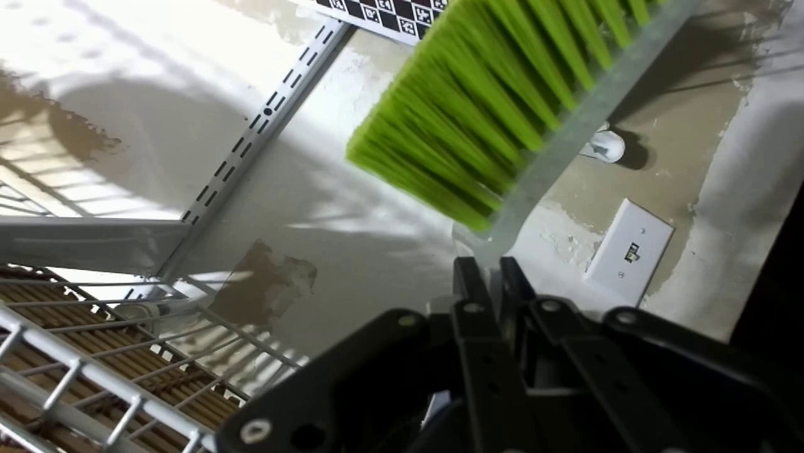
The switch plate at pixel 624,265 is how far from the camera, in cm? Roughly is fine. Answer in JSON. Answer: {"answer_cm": 53}
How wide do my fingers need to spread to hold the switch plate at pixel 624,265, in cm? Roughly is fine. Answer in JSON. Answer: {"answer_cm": 7}
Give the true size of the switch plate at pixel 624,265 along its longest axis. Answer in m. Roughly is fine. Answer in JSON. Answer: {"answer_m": 0.11}
